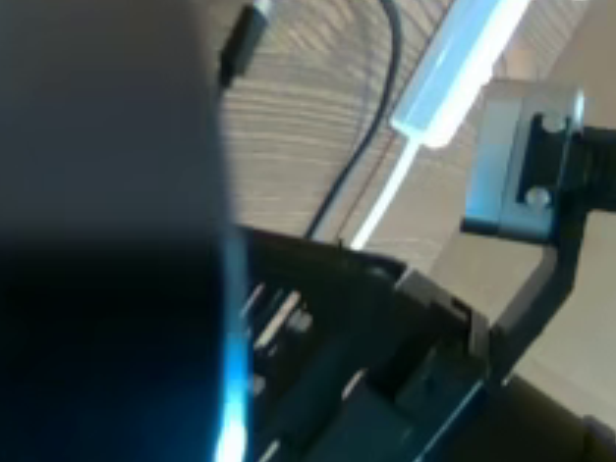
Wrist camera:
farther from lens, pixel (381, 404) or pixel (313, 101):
Pixel (313, 101)
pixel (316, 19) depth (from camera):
40.7 cm
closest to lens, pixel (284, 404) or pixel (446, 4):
Pixel (284, 404)
